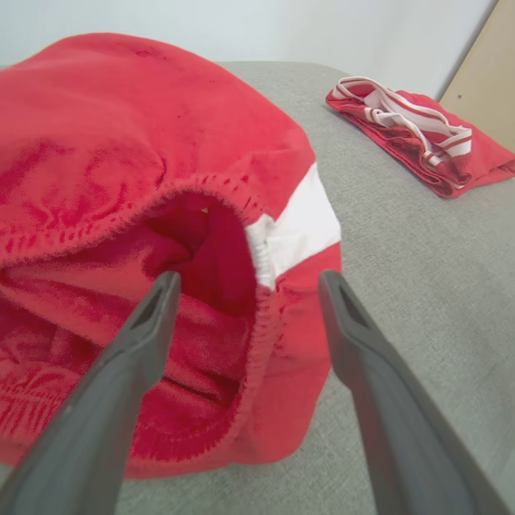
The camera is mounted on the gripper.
Could you tell me how long the garment at column 455, row 158 is in the real world?
(a) 19.1 cm
(b) 28.0 cm
(c) 8.9 cm
(d) 13.0 cm
a
Along the viewing direction, how far away is the garment at column 455, row 158?
(a) 20.9 cm
(b) 30.1 cm
(c) 43.5 cm
b
